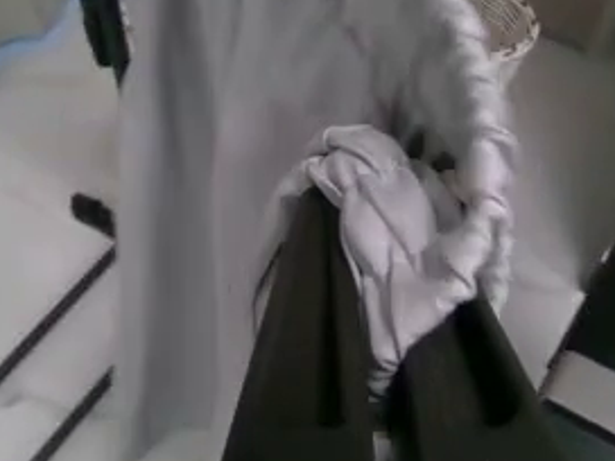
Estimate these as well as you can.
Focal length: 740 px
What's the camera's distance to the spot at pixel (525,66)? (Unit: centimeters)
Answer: 155.5 centimeters.
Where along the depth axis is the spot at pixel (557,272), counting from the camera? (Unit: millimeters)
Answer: 1257 millimeters.
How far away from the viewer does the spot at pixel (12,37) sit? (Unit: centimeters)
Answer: 152.3 centimeters.
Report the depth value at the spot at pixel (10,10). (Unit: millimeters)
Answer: 1464 millimeters.
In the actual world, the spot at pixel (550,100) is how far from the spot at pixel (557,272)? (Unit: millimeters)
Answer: 422 millimeters.
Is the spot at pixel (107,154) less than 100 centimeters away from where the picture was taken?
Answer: No.
